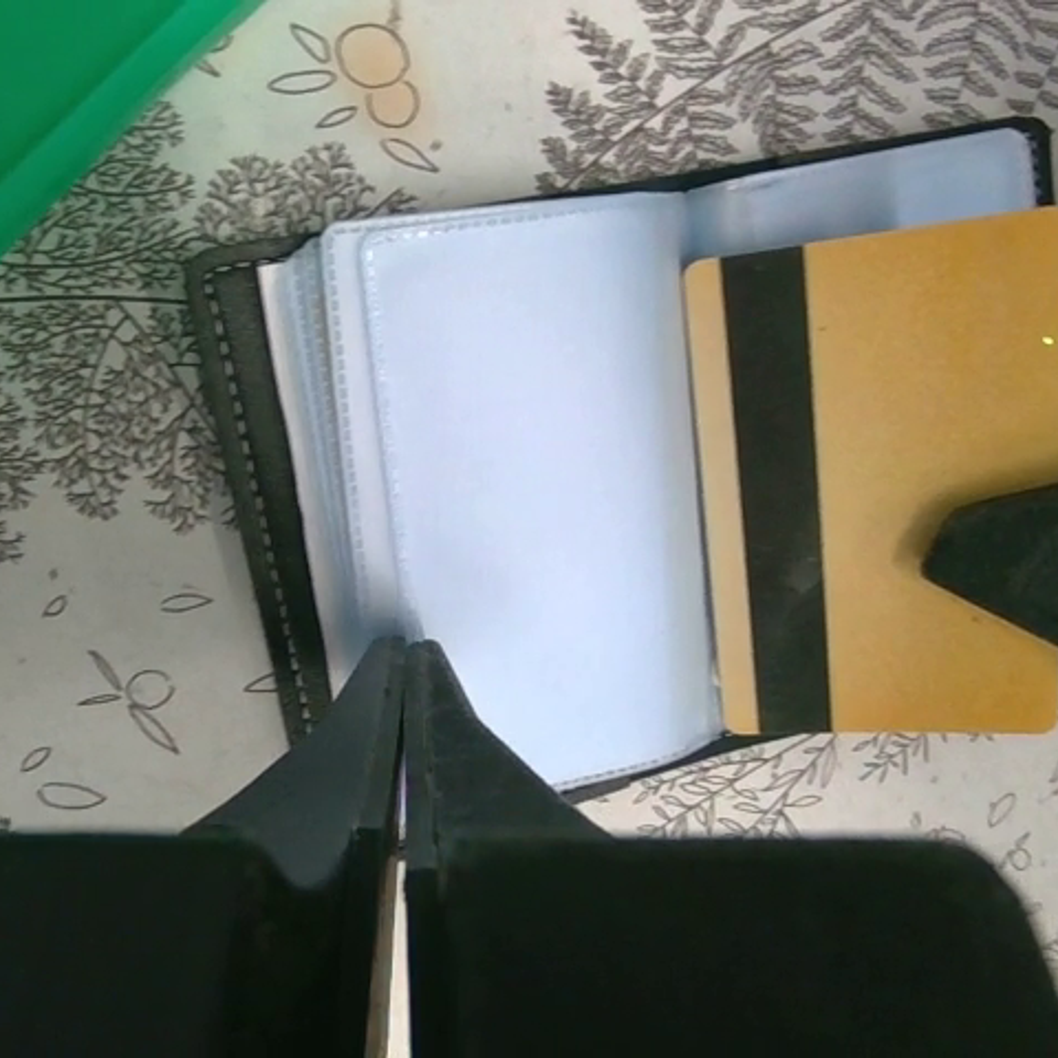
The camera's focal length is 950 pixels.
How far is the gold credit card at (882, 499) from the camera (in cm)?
15.8
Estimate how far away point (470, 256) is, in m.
0.140
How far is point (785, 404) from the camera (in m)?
0.154
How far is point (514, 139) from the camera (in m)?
0.154
